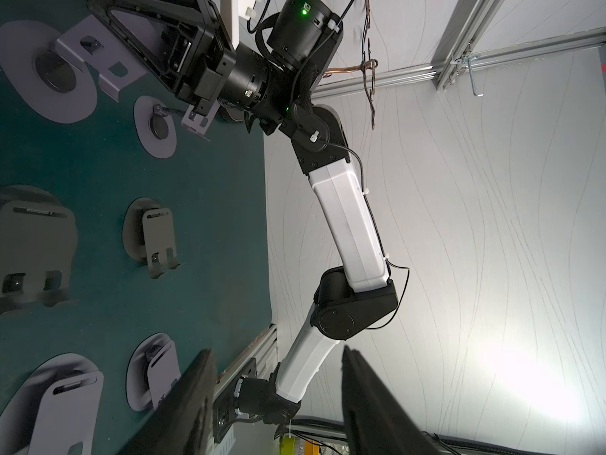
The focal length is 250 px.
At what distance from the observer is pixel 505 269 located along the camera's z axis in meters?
0.757

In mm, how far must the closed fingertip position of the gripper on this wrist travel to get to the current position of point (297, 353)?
403

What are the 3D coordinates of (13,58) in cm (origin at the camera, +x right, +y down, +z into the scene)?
(-24.8, -13.5, 19.1)

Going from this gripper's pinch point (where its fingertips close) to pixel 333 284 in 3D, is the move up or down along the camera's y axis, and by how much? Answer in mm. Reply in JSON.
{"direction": "down", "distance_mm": 33}

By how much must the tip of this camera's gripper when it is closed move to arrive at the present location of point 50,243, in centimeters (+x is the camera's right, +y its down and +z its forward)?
(-21.2, -3.5, 10.7)

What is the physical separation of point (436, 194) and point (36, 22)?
2.851ft

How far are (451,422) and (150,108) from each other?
3.340 ft

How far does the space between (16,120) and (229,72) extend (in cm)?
18.7

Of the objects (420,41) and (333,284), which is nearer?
(333,284)

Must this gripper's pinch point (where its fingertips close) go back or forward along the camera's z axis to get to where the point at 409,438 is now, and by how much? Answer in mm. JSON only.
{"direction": "back", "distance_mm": 32}

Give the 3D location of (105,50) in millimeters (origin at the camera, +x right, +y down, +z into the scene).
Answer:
(-159, -134, 187)

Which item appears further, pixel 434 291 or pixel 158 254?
pixel 434 291

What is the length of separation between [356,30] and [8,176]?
0.709 meters

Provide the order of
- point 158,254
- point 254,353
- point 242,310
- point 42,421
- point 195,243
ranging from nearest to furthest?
point 42,421 → point 158,254 → point 195,243 → point 242,310 → point 254,353

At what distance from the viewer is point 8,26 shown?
0.188m

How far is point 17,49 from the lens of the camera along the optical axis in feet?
0.636

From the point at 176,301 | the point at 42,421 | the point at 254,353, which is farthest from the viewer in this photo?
the point at 254,353

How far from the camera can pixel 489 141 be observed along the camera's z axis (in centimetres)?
77.0

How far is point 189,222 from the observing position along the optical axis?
1.392 ft

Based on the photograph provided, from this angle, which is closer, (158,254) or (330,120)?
(330,120)

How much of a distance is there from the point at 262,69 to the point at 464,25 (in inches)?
23.18

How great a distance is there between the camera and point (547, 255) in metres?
0.740

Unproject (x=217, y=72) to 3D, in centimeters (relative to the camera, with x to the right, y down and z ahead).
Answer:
(-7.2, -12.0, 20.2)

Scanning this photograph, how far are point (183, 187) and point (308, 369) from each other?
374mm

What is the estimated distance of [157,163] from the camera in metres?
0.356

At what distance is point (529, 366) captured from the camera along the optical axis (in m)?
0.742

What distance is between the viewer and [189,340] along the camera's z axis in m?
0.410
